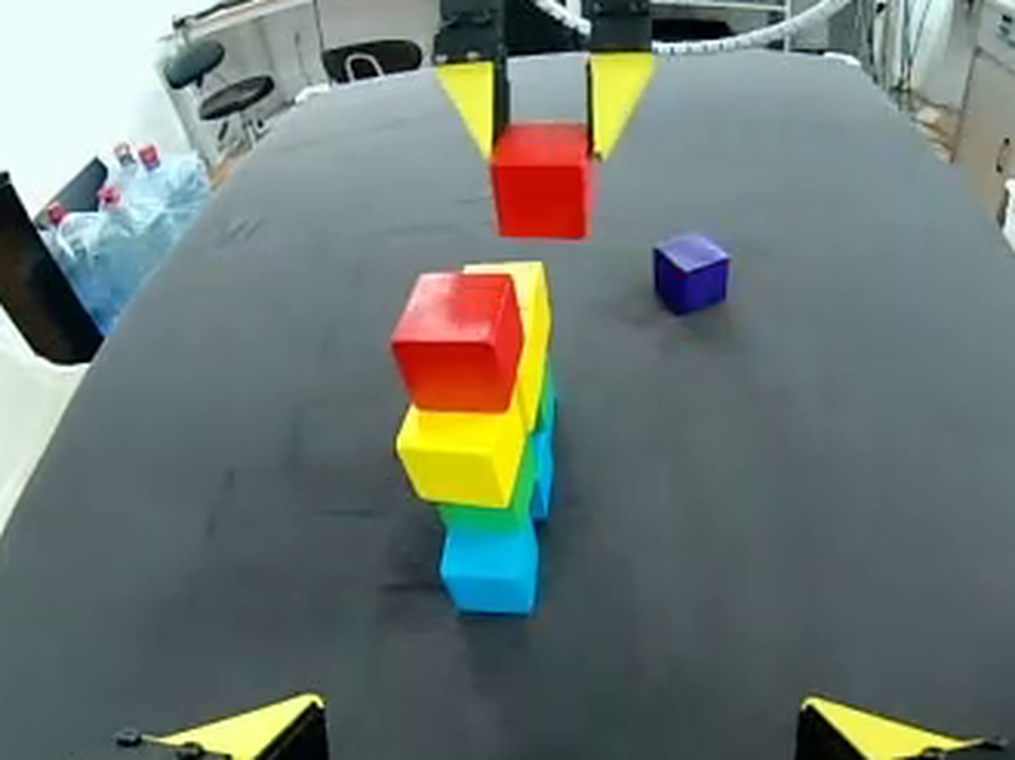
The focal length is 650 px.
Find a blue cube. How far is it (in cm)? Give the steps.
Location: (484, 564)
Opposite edges: (441, 569), (536, 569)
Apparent span = 536 - 441 = 95 px
Physical span ≈ 3.5 cm
Distance from the camera = focal length × physical span / apparent span = 650 × 3.5 / 95 = 23.9 cm
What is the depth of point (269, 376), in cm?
35.2
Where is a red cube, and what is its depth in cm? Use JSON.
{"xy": [456, 336], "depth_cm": 17.4}
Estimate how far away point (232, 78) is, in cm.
247.3
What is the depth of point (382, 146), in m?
0.536
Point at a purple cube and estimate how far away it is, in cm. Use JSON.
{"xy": [690, 266], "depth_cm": 32.3}
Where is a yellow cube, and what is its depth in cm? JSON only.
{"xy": [462, 456], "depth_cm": 18.8}
